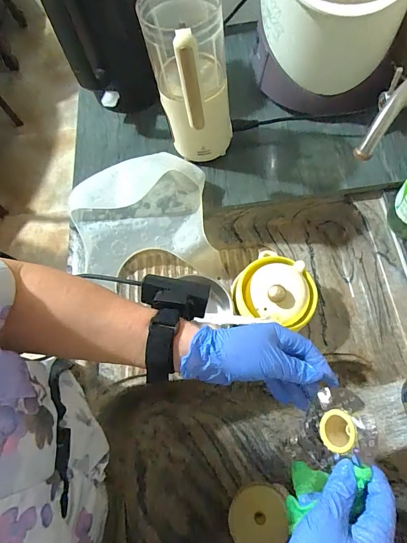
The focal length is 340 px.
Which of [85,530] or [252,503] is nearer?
[85,530]

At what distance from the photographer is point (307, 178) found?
0.589 m

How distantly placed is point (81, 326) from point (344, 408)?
254 mm

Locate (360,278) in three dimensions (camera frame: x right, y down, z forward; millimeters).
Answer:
(283, 12, 595)

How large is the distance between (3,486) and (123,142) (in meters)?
0.623

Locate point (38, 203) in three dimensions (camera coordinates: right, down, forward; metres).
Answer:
(-0.791, -0.329, 1.749)

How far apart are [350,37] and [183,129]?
0.308 metres

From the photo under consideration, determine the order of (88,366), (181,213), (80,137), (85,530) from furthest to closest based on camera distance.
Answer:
(80,137), (181,213), (88,366), (85,530)

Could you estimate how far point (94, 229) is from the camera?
1.980ft

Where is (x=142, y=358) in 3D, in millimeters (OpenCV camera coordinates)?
(-57, 82, 332)

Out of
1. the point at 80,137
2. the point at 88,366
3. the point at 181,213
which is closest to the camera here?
the point at 88,366

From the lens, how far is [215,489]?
62.7 cm

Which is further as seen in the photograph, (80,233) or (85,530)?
(80,233)

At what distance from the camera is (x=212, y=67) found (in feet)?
1.735

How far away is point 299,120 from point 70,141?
1588 millimetres

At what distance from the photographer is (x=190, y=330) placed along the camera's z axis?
323 mm

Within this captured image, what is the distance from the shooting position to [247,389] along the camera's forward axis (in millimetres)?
631

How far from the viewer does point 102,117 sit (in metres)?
0.714

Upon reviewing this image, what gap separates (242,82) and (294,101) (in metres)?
0.163

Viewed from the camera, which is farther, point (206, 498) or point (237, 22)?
point (237, 22)

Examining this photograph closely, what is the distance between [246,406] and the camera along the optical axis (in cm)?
64.3

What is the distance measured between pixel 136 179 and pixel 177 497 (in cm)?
56.4

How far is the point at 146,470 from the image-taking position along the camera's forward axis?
615mm
